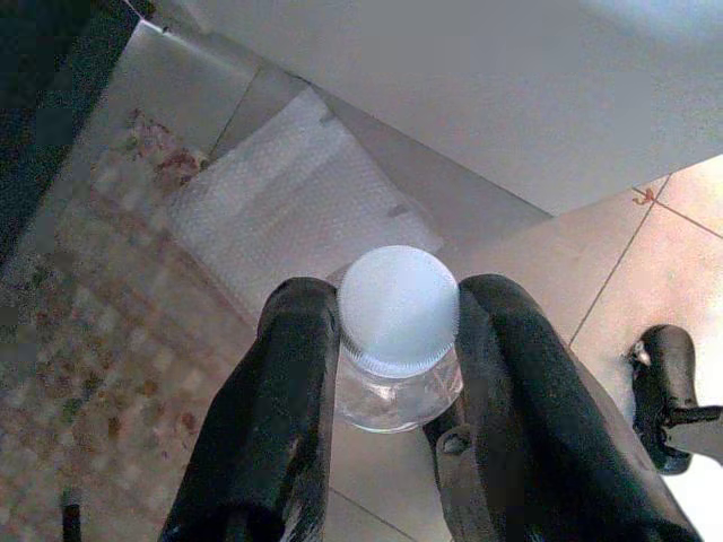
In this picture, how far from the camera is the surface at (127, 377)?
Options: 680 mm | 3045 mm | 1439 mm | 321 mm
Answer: 680 mm
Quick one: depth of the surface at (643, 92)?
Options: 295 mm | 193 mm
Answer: 295 mm
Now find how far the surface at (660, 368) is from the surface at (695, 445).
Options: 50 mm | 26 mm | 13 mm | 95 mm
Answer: 95 mm
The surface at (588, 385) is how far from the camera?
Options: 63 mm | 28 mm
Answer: 63 mm
